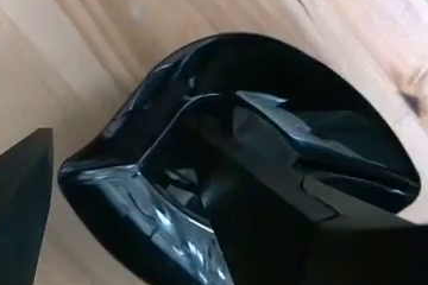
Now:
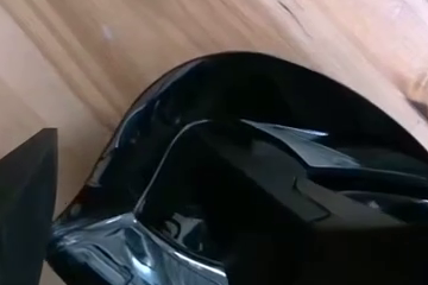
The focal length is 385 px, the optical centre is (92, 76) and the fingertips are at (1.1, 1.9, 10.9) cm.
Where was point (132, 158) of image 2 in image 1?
[148, 119]
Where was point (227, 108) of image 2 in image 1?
[237, 84]
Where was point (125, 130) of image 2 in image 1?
[139, 96]
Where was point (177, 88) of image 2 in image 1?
[190, 63]
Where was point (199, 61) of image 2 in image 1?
[213, 39]
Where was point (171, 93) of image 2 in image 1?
[184, 67]
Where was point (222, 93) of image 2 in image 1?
[234, 71]
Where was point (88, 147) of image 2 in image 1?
[106, 106]
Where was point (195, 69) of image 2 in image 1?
[209, 46]
